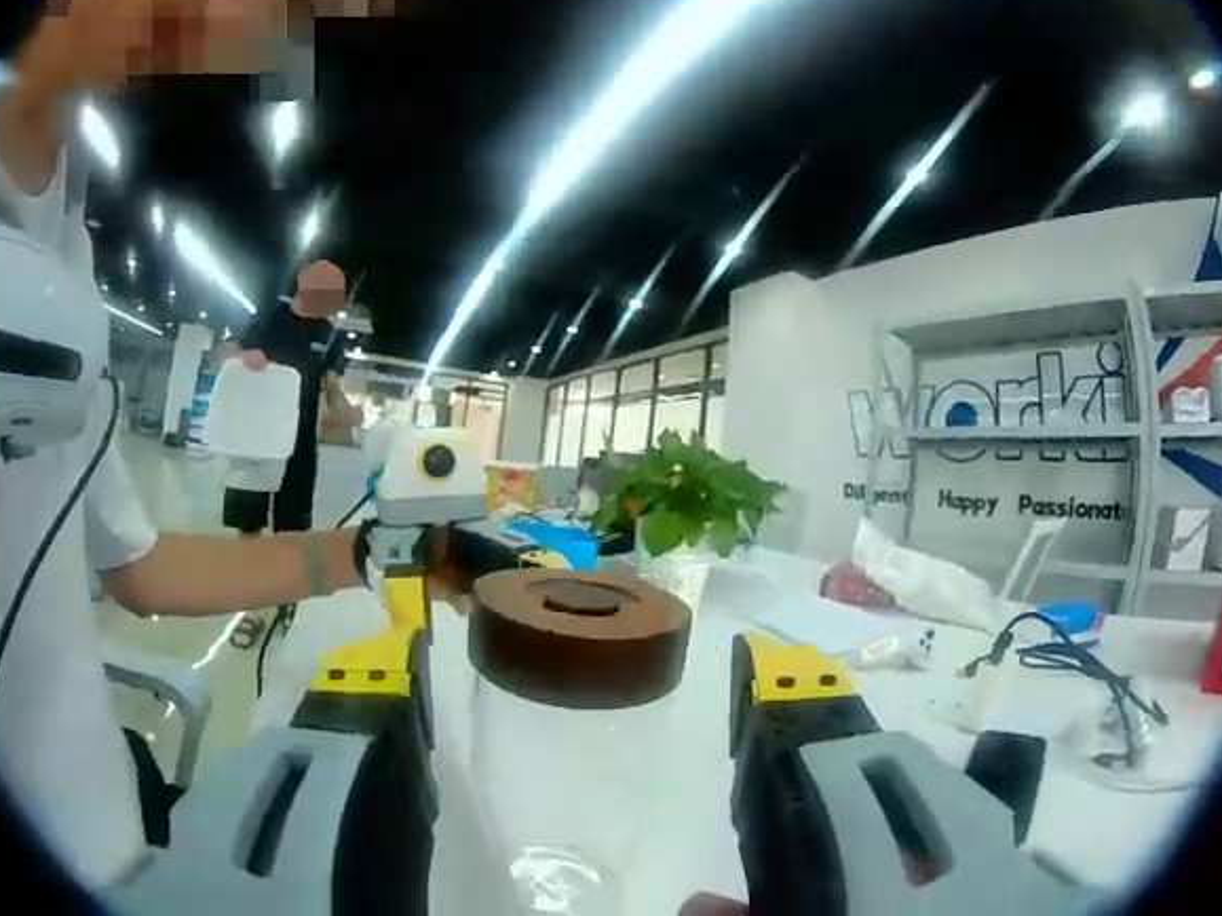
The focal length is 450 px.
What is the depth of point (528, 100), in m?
2.071
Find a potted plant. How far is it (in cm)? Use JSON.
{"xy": [695, 503], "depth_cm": 80.2}
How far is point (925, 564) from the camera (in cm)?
62.8
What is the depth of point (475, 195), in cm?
307.9
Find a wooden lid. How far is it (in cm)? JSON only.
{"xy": [568, 640], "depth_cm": 11.2}
